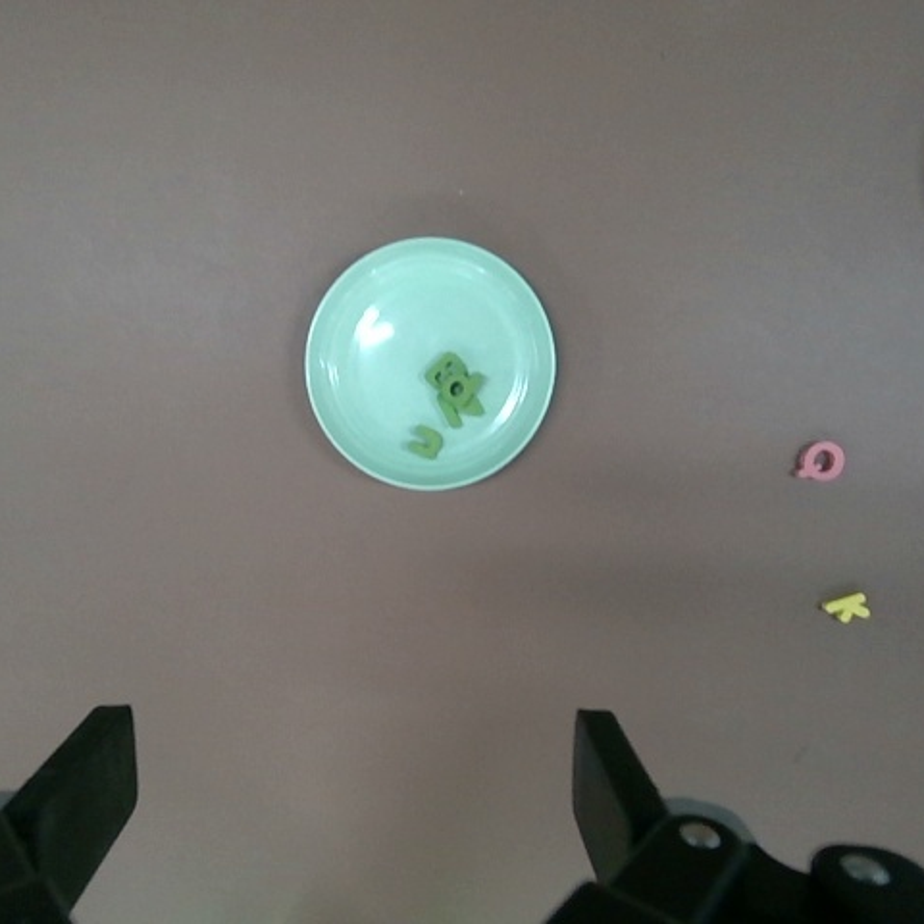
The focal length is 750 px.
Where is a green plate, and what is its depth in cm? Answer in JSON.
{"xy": [418, 299], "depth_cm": 61.0}
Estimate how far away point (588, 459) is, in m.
0.630
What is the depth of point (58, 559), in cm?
65.7
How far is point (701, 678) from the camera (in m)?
0.654
